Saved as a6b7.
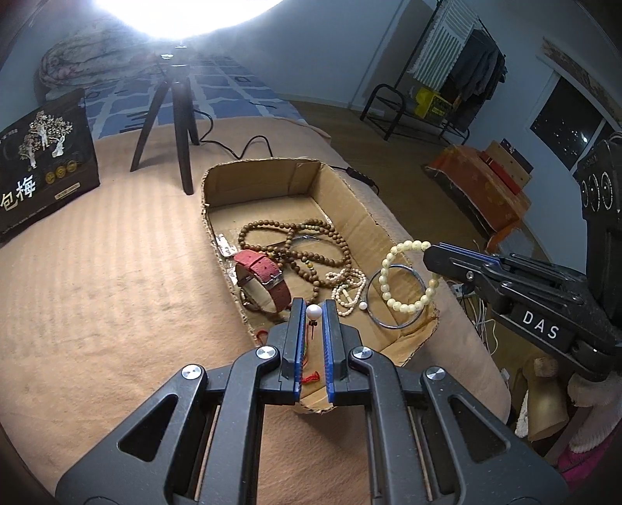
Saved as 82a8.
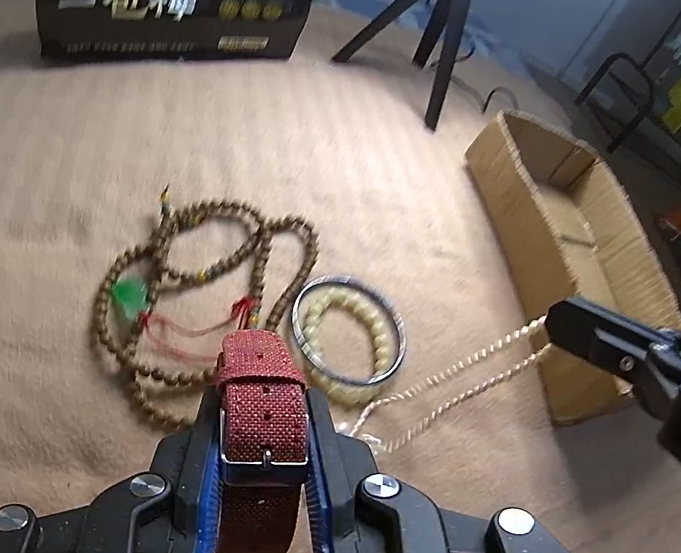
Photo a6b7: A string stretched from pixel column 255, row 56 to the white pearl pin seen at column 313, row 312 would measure 171.1 centimetres.
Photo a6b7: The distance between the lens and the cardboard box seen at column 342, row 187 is 30.5 centimetres.
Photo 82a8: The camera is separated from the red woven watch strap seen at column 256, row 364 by 11.1 centimetres.
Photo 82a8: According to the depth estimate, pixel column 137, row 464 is 17.5 centimetres from the camera.
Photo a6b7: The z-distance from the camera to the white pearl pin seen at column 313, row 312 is 11.9 centimetres.
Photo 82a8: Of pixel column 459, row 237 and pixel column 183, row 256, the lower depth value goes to pixel column 183, row 256.
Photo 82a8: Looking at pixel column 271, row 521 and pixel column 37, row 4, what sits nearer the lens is pixel column 271, row 521.
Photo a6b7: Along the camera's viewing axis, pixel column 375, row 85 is 178.8 centimetres out.
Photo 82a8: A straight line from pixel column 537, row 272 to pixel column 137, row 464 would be 28.7 centimetres long.
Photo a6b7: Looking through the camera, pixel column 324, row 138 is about 55.9 centimetres away.
